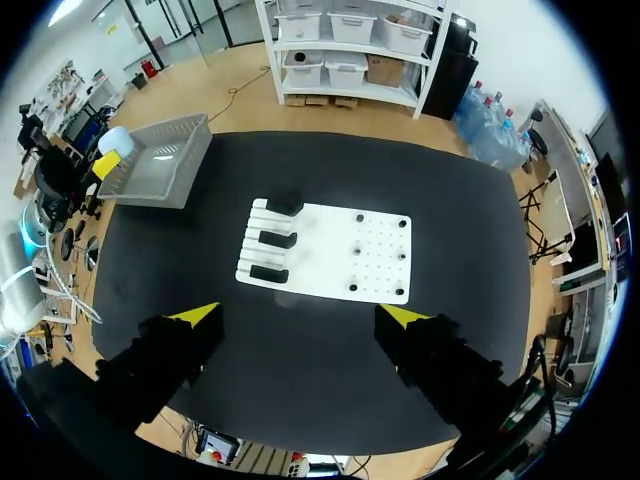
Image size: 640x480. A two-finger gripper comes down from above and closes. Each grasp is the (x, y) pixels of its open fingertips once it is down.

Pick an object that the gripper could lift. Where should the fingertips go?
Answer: [[277, 253], [282, 230]]

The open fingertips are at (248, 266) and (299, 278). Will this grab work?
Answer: Yes

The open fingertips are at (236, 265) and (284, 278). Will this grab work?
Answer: No

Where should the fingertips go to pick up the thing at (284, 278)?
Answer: [[269, 288], [274, 263]]

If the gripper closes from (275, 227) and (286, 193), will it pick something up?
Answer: Yes

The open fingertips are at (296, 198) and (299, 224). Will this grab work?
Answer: Yes

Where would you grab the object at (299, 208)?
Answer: [[284, 228], [294, 195]]

